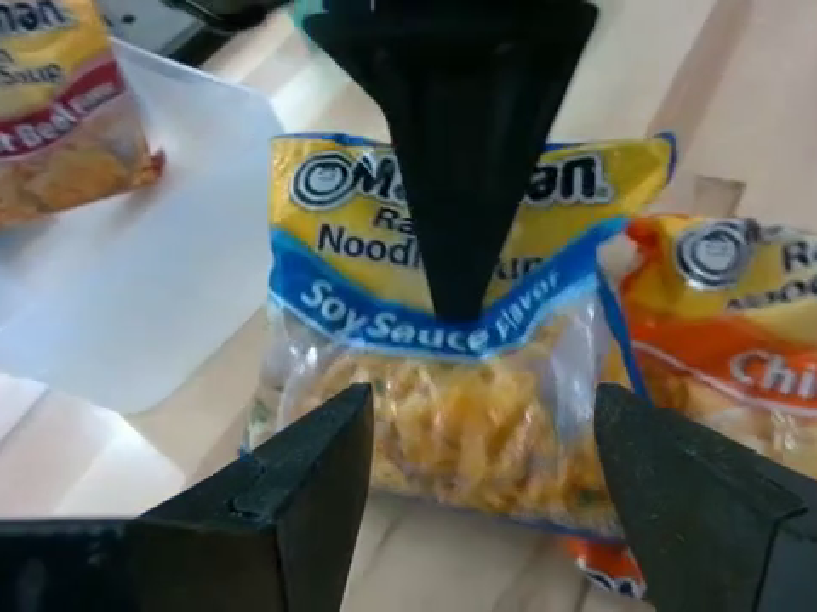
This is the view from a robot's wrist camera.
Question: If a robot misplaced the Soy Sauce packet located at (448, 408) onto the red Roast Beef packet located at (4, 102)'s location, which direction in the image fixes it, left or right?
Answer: right

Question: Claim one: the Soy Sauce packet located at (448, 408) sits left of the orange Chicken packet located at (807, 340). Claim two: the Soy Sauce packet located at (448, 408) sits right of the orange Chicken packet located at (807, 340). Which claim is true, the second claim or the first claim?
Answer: the first claim

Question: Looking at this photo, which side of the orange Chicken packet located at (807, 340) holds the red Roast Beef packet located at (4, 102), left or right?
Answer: left

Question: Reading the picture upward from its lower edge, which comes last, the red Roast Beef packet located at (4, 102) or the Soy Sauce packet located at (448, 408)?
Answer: the red Roast Beef packet

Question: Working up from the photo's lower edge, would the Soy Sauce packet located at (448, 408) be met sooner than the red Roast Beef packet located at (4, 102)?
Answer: yes

